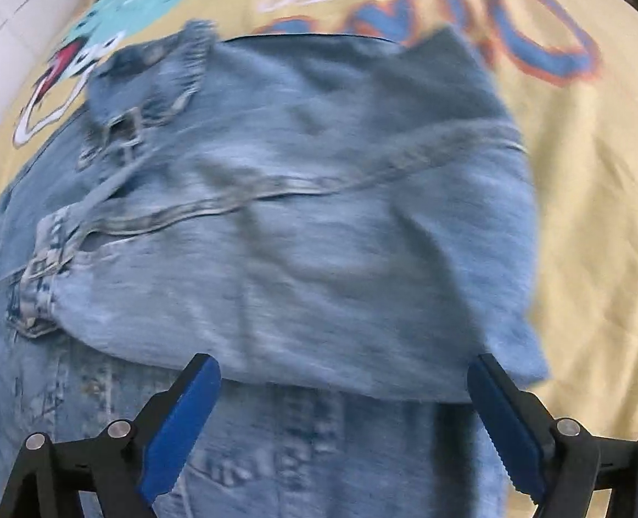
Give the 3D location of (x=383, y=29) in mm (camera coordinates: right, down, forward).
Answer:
(51, -199, 240)

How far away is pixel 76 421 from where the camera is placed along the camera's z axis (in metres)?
0.187

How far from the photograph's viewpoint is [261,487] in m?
0.146

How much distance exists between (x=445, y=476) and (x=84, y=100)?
0.534m

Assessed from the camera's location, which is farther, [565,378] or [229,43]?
[229,43]

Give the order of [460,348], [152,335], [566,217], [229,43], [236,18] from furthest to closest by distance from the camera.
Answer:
[236,18] → [229,43] → [152,335] → [566,217] → [460,348]

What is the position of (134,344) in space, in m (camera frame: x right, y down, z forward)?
(-0.115, 0.052, 0.183)

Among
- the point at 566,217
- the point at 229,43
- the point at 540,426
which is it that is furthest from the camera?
the point at 229,43

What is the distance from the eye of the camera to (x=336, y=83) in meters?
0.212

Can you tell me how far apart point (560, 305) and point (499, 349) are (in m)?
0.061

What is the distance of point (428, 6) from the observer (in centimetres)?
24.4

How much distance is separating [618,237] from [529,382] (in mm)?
112

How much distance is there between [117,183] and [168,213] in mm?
73

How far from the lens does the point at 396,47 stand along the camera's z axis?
0.209 m

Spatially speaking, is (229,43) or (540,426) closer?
(540,426)

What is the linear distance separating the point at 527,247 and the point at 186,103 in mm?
263

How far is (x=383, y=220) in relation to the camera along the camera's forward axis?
0.159 m

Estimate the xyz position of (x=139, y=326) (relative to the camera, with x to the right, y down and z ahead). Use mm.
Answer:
(-113, 41, 187)

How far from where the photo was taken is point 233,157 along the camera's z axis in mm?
212

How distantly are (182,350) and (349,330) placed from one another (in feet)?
0.314

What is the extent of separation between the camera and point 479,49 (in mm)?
208

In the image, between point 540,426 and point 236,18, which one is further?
point 236,18

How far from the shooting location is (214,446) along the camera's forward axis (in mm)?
158
